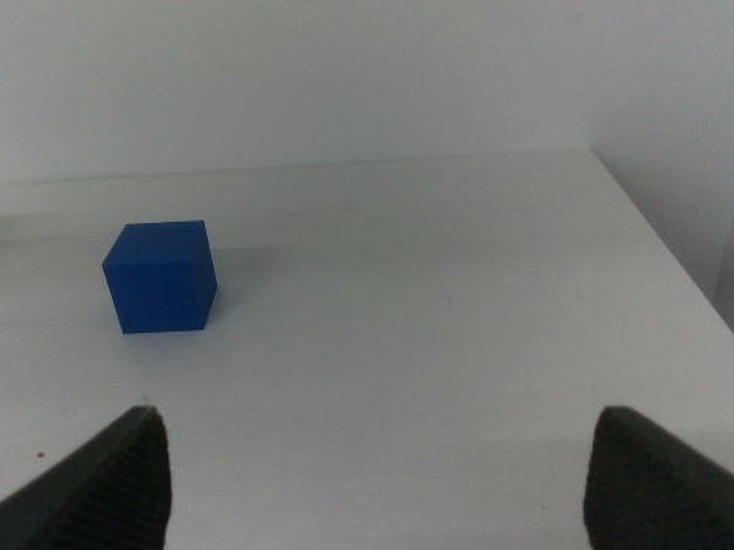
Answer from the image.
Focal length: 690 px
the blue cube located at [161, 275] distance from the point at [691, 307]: 12 in
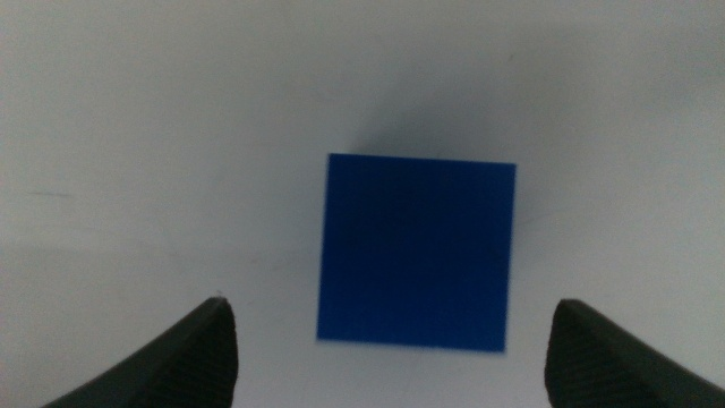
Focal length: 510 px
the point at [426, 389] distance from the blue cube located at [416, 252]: 3 in
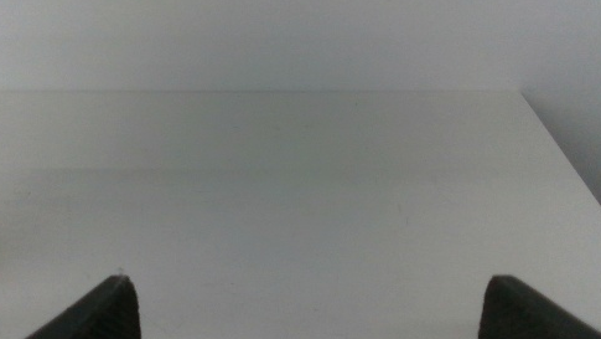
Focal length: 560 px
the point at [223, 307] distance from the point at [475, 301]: 6 in
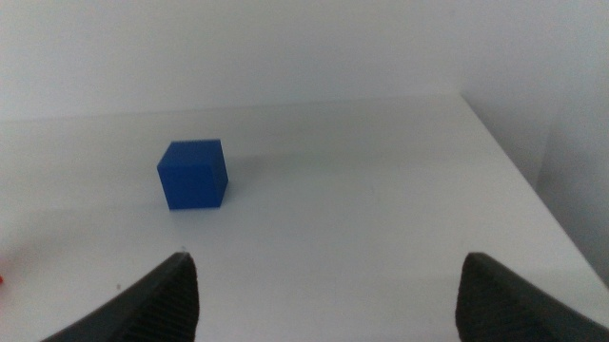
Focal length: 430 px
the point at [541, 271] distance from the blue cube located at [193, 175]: 12 in
